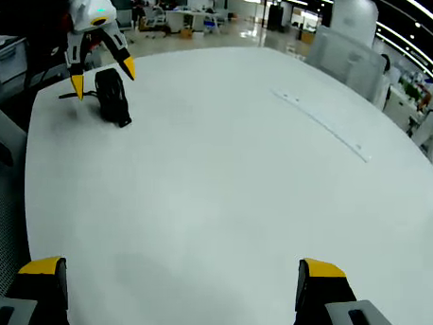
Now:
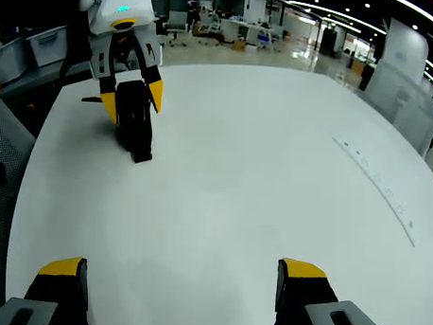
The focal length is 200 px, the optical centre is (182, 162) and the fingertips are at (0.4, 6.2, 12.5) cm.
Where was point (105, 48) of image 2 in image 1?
[78, 42]
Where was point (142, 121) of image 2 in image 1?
[119, 98]
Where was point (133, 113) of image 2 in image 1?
[112, 88]
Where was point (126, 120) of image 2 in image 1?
[107, 99]
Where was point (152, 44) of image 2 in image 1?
[118, 34]
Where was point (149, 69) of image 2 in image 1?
[121, 51]
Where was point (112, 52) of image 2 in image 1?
[83, 46]
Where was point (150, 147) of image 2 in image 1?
[129, 114]
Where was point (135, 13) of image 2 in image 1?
[108, 12]
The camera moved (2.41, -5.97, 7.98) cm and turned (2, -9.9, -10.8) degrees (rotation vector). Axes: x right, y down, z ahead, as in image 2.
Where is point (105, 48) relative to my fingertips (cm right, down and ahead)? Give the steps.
Same point in image 1: (78, 42)
Lens distortion: too large to triangulate
Estimated depth ≈ 22.2 cm
Right of the camera ≈ -10.3 cm
Down from the camera ≈ -15.1 cm
Offset = (right, down, depth) - fingertips = (-10.3, -15.1, 22.2) - (0.4, 6.2, 12.5) = (-10.7, -21.3, 9.7) cm
Between the fingers? no
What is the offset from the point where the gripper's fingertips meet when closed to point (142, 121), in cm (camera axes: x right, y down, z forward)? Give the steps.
Same point in image 1: (119, 98)
Lens distortion: too large to triangulate
Estimated depth ≈ 26.4 cm
Right of the camera ≈ -5.5 cm
Down from the camera ≈ -5.5 cm
Offset = (right, down, depth) - fingertips = (-5.5, -5.5, 26.4) - (0.4, 6.2, 12.5) = (-5.9, -11.7, 13.9) cm
Between the fingers? no
